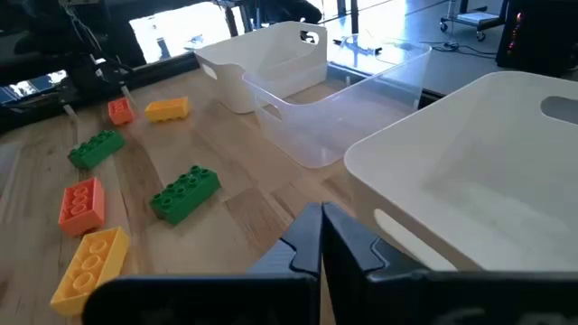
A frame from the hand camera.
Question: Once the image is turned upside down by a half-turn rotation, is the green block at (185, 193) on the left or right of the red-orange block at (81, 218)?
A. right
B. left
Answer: B. left

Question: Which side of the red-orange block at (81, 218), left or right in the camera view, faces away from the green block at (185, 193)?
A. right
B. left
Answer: B. left

